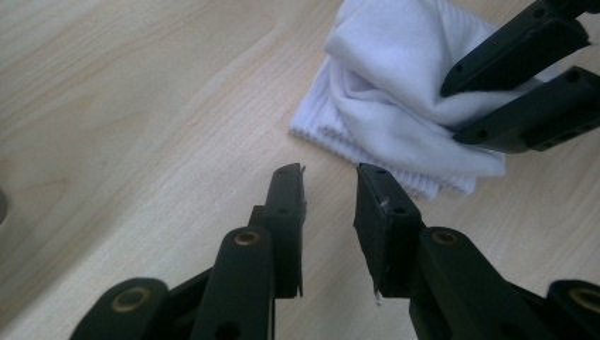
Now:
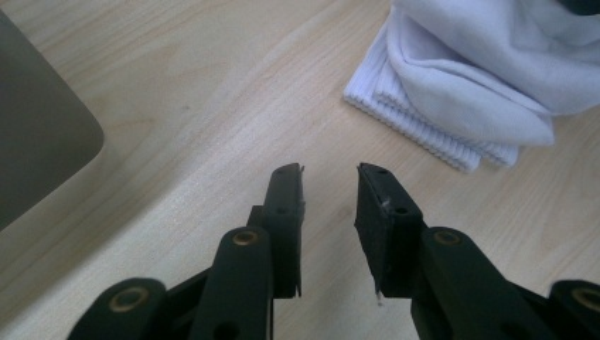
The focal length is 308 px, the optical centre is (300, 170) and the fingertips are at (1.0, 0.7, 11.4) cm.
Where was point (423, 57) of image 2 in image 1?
[365, 89]
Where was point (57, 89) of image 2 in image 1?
out of view
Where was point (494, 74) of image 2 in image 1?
[429, 118]
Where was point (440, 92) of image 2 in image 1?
[383, 127]
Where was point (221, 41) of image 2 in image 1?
[141, 88]
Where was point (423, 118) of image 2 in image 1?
[370, 151]
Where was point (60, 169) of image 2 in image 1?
out of view
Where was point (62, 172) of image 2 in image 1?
out of view
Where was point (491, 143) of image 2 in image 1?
[445, 174]
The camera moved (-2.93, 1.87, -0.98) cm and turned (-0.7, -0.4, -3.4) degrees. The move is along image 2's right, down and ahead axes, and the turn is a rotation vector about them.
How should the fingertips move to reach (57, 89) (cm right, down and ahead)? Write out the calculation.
Same point in image 1: out of view, so can't triangulate
Depth ≈ 10.1 cm
Right of the camera = (x - centre x) × depth / focal length = (57 - 300) × 10.1 / 308 = -8.0 cm
Down from the camera = (y - centre y) × depth / focal length = (89 - 170) × 10.1 / 308 = -2.7 cm
From the fingertips = (right, down, depth) - fingertips = (-8.0, -2.7, 10.1) - (1.0, 0.7, 11.4) = (-9.0, -3.4, -1.3) cm
Between the fingers? no
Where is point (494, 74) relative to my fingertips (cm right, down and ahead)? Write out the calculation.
Same point in image 1: (429, 118)
Lens distortion: small
Corrected for the turn = (429, 118) rotated by (0.7, 0.4, 3.4) degrees = (435, 122)
Parallax in x = 435 - 494 = -59 px
Pixels from centre = 435 - 300 = 135 px
Depth = (focal length × move right - pixels from centre × move ahead) / parallax = (308 × (-2.93) - 135 × (-0.98)) / (-59) = (-902.44 - (-132.3)) / (-59) = -770.14 / (-59) = 13.1 cm
Right of the camera = (x - centre x) × depth / focal length = (494 - 300) × 13.1 / 308 = 8.3 cm
Down from the camera = (y - centre y) × depth / focal length = (74 - 170) × 13.1 / 308 = -4.1 cm
From the fingertips = (right, down, depth) - fingertips = (8.3, -4.1, 13.1) - (1.0, 0.7, 11.4) = (7.3, -4.8, 1.7) cm
Between the fingers? no
